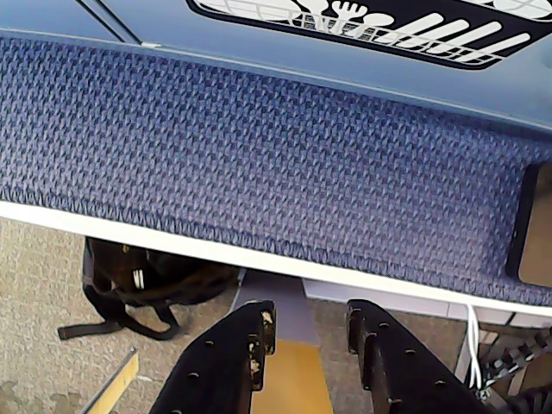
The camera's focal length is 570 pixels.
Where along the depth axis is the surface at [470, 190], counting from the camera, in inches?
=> 11.3 in.
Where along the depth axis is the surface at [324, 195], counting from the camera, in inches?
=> 11.1 in.
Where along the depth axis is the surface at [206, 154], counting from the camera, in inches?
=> 10.9 in.
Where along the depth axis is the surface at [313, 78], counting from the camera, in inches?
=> 10.8 in.
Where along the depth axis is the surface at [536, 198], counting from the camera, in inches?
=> 11.1 in.
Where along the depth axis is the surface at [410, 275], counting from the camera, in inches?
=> 11.4 in.
